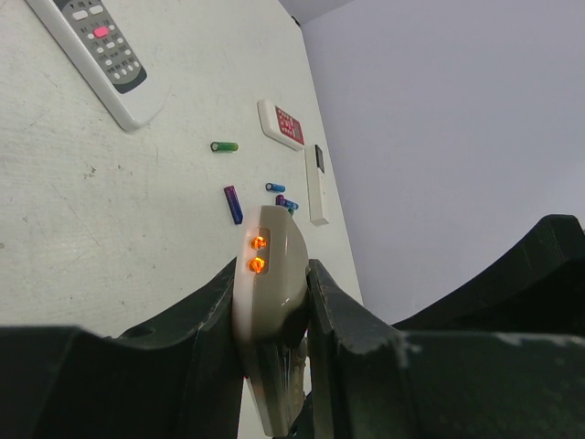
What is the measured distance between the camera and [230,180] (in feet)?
1.340

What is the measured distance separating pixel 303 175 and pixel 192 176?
1.012 feet

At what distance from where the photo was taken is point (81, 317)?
21.6 cm

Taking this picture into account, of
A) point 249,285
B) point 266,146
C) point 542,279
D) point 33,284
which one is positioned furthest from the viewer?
point 266,146

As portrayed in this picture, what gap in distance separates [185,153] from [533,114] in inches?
26.77

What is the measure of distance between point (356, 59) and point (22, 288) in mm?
817

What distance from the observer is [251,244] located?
0.354 ft

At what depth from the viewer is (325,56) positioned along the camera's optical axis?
0.860 m

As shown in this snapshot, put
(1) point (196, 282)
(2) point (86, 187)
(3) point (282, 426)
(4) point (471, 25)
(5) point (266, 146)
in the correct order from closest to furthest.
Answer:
(3) point (282, 426), (2) point (86, 187), (1) point (196, 282), (5) point (266, 146), (4) point (471, 25)

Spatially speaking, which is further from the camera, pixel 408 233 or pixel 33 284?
pixel 408 233

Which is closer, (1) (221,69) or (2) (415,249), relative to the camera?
(1) (221,69)

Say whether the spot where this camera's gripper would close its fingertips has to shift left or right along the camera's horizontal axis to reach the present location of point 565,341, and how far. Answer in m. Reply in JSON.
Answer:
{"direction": "right", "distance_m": 0.031}

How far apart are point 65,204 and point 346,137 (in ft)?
2.298

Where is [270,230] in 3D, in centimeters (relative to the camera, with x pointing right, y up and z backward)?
(-0.6, -0.2, -11.2)

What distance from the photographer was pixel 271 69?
607 mm

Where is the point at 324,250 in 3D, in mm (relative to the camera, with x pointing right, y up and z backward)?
(62, -48, -651)

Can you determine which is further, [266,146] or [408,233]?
[408,233]

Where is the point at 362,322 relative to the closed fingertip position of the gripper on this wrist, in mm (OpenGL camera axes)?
(21, -5, 67)

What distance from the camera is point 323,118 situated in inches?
33.98

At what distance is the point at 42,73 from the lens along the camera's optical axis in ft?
0.747

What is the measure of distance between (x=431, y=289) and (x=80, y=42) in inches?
29.00

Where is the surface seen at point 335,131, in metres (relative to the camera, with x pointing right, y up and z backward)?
(0.105, 0.218, -0.851)

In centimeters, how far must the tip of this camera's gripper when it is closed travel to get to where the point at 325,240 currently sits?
51.7

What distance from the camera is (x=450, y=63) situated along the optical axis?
74.7 centimetres

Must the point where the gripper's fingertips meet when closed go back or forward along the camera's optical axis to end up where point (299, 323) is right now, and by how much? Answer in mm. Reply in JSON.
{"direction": "back", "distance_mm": 40}

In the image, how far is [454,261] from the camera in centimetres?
74.7

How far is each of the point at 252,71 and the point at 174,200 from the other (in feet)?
1.003
